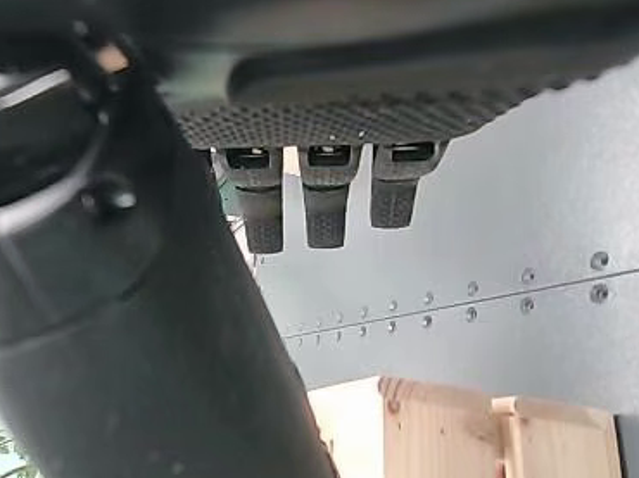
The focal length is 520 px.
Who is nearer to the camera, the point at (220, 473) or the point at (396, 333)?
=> The point at (220, 473)
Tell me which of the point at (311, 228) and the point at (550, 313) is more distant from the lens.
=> The point at (550, 313)
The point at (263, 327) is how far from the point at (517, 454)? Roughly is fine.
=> Roughly 20cm
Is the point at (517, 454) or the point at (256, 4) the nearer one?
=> The point at (256, 4)
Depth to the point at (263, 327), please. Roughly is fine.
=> Roughly 7cm
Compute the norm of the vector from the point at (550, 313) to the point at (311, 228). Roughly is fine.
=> Roughly 20cm
